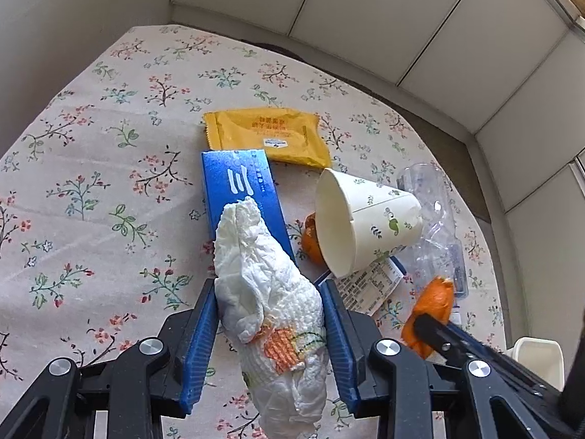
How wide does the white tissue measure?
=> ~3.6 centimeters.
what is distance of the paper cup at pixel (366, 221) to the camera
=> ~22.1 centimeters.
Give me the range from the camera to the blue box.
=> ~24.0 centimeters.
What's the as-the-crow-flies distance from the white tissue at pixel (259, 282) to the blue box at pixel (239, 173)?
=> ~14.8 centimeters.
